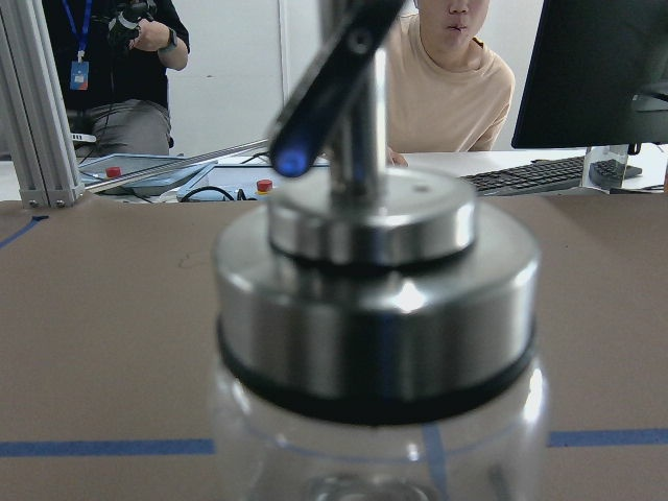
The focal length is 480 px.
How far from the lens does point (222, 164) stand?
109.1cm

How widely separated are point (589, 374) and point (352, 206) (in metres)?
0.205

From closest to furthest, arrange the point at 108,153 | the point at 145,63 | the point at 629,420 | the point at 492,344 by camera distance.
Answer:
the point at 492,344 < the point at 629,420 < the point at 108,153 < the point at 145,63

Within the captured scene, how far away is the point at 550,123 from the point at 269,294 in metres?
0.638

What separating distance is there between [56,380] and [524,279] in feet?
0.943

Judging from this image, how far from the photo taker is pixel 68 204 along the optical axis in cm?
58.6

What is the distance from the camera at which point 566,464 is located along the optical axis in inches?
9.34

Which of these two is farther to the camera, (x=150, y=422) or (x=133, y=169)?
(x=133, y=169)

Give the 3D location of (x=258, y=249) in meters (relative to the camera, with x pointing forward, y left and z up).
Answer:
(0.238, 0.038, -0.001)

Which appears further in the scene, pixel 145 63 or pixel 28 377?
pixel 145 63

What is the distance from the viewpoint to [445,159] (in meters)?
1.205

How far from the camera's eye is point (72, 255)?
0.472 metres

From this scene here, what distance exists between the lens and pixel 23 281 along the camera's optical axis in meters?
0.423

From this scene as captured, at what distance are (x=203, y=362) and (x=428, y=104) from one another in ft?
3.584

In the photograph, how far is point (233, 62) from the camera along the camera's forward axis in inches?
90.46

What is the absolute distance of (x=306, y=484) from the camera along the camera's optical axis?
21.2cm

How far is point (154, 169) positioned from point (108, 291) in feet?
1.978

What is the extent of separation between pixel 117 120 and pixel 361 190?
1.476 metres

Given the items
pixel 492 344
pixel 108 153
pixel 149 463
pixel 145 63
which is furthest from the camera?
pixel 145 63

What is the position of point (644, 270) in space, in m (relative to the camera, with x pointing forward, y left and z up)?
(0.427, -0.274, -0.020)

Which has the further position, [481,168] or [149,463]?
[481,168]

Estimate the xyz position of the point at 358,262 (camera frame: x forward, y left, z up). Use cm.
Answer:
(19.4, -0.9, -0.5)

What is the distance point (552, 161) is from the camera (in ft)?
3.677
